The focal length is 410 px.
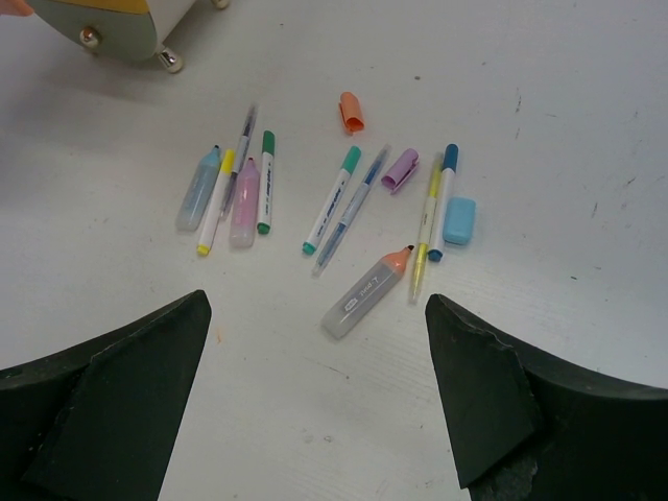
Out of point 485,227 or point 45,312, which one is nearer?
point 485,227

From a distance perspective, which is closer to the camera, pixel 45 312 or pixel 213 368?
pixel 213 368

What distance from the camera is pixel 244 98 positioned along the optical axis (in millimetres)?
484

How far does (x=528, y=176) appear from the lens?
0.38m

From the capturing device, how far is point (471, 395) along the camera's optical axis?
102 millimetres

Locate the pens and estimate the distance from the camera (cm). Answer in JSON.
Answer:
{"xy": [332, 204], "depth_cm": 39.6}

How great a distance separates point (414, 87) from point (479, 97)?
70mm

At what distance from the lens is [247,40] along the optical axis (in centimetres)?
52.9

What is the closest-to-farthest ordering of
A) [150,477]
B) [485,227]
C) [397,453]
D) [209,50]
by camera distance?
[150,477] → [397,453] → [485,227] → [209,50]

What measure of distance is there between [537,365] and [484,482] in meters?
0.03

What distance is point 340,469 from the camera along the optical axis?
0.995ft

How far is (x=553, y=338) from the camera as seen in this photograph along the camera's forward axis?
0.32 metres

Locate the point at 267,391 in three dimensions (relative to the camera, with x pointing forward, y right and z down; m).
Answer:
(0.337, -0.055, 0.112)

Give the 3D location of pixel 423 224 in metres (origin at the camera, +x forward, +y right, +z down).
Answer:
(0.368, 0.080, -0.029)

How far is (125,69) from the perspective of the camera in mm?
550

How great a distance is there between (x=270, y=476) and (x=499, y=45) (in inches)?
19.13

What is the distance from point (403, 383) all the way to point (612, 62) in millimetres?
390

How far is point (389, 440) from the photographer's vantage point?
306mm
